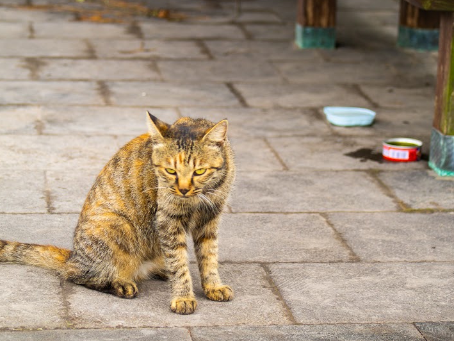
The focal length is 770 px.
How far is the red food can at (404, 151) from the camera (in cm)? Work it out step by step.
Opposite edges: (382, 149), (421, 149)
Real span ≈ 32.0 cm
Span in the image = 421 − 382 = 39 px
Distance = focal length × real span / span in the image = 770 × 32.0 / 39 = 631.8 cm
